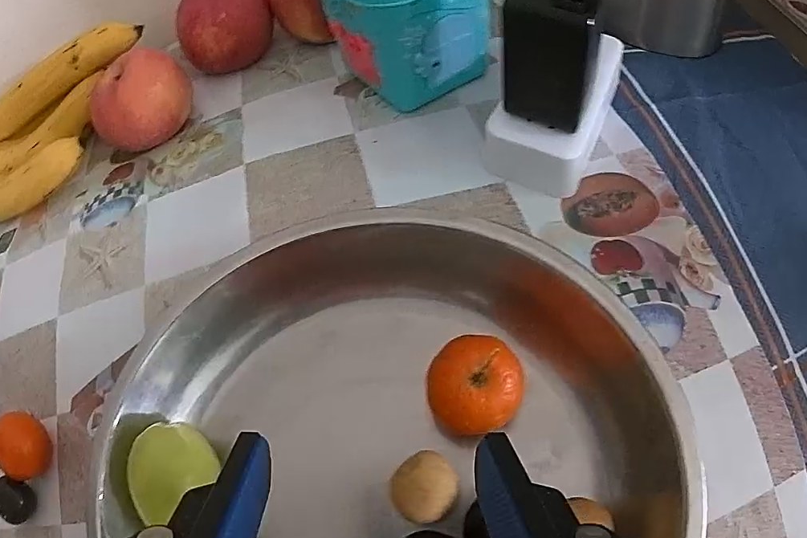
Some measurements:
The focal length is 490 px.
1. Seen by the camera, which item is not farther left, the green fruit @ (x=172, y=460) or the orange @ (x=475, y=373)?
the orange
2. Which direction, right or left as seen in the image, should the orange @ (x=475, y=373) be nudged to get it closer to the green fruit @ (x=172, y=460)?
left
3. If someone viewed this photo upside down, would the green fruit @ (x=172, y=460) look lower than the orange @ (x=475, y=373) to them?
no
